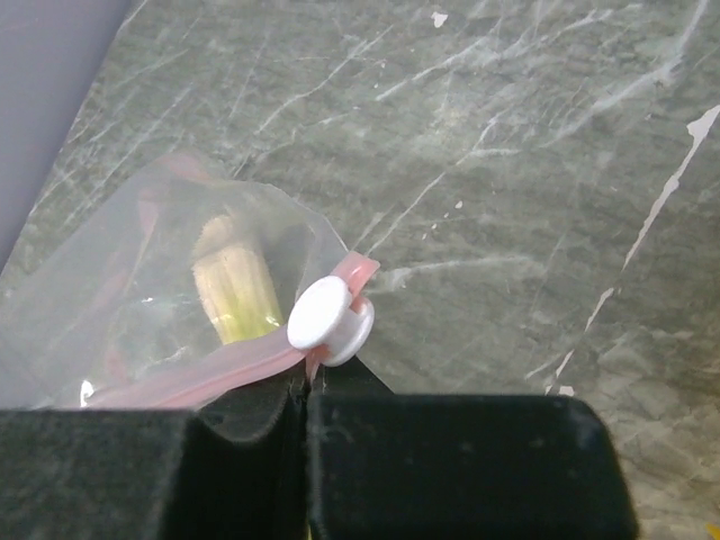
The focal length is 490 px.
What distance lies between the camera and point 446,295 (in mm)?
313

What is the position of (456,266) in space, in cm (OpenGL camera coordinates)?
(6.1, 0.3, -31.3)

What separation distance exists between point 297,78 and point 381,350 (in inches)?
8.76

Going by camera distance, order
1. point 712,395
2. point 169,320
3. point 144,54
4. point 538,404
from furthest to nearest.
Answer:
1. point 144,54
2. point 169,320
3. point 712,395
4. point 538,404

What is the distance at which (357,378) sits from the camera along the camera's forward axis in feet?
0.309

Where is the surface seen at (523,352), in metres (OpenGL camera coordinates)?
(0.096, -0.049, -0.291)

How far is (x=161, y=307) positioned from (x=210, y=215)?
87mm

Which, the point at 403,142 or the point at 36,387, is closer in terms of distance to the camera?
the point at 403,142

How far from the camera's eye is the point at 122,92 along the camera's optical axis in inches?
18.25

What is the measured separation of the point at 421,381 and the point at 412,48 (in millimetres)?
231

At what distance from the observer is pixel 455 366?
304 mm

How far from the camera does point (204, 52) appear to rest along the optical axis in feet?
1.403

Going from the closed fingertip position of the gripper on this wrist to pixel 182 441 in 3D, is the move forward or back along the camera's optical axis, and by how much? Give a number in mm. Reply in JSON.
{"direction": "back", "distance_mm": 117}

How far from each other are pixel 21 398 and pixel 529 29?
53.2cm

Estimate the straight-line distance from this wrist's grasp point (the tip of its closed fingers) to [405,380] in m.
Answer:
0.179

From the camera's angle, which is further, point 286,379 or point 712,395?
point 712,395

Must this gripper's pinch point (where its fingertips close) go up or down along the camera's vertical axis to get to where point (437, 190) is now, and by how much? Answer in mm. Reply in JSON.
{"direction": "up", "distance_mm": 70}

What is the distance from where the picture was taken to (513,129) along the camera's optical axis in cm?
31.1

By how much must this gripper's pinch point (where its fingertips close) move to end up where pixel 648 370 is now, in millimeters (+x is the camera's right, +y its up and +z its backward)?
(165, -36, -116)

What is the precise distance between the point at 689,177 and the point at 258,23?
33.8 centimetres

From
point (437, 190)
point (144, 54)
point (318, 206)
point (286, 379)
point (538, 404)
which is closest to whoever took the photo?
point (538, 404)

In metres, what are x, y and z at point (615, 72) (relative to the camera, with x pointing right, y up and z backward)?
(0.151, 0.117, -0.293)

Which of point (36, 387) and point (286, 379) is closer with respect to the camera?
point (286, 379)

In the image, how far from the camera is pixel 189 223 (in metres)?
0.398

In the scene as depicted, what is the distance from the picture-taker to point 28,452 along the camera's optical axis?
0.031 meters

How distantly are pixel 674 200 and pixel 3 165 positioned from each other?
0.573 meters

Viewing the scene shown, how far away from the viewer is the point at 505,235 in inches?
11.97
